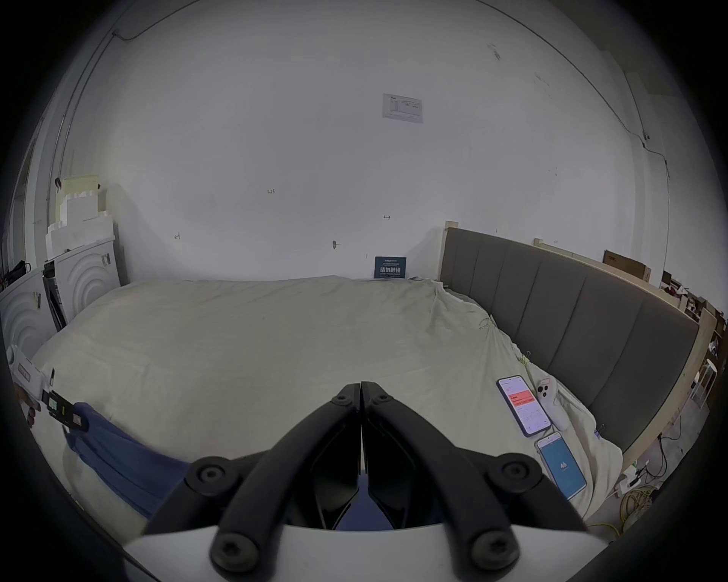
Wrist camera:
(1) How far would I have to move to get from the spot at 514,443 to the spot at 244,447 in a straight line (mm)? Return JSON.
Solution: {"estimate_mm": 484}
(2) How far would I have to move to get from the spot at 233,277 to the spot at 195,280 in a straight line (mm)? Return JSON.
Solution: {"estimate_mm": 284}
(3) How far would I have to move to get from the spot at 284,251 to the spot at 289,207 in a straight line (mm)? Return JSON.
Solution: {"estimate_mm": 234}
(4) What's the z-distance of the spot at 244,447 from the camera (mm)? Return JSON.
Solution: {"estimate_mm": 264}
(5) The spot at 289,207 is how far from the camera (mm)? Return JSON.
Solution: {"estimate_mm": 1011}
(6) Range to the spot at 407,210 (mm)? Return JSON.
Solution: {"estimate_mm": 1092}
(7) Which object, the spot at 284,251 or the spot at 514,443, has more distance to the camera? Return JSON.
Solution: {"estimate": "spot at 284,251"}
